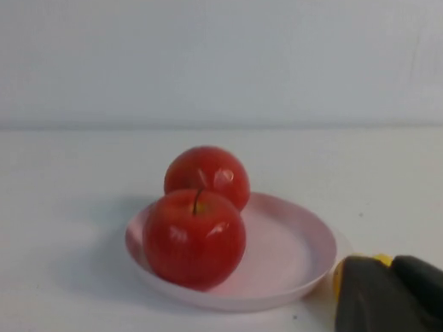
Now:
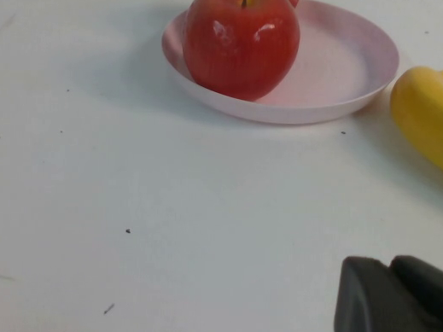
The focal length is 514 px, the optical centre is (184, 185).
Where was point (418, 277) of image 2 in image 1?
on the gripper
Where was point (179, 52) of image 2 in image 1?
[141, 247]
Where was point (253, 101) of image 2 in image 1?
[208, 291]
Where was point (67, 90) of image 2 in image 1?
[38, 286]
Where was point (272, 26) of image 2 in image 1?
[220, 229]
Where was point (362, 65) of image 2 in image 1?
[306, 250]
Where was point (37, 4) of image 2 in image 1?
[15, 201]
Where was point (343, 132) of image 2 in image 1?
[294, 316]
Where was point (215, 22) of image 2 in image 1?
[170, 227]
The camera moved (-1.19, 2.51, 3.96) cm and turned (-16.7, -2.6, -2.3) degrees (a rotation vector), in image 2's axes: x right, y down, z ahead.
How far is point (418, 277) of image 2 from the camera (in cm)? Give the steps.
Same point in image 1: it moves with the camera, so can't triangulate
Depth: about 9.9 cm
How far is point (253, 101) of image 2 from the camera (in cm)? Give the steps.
Same point in image 1: (208, 291)
Lens distortion: small
Corrected for the turn = (208, 291) rotated by (16.7, 2.6, 2.3) degrees = (230, 141)
Shift in y = 141 - 101 = 40 px
Pixels from centre = 141 - 185 = -44 px
Depth = (focal length * move down - pixels from centre * move ahead) / shift = (514 * 2.51 - (-44) * 3.96) / 40 = (1290.14 - (-174.24)) / 40 = 1464.38 / 40 = 36.6 cm
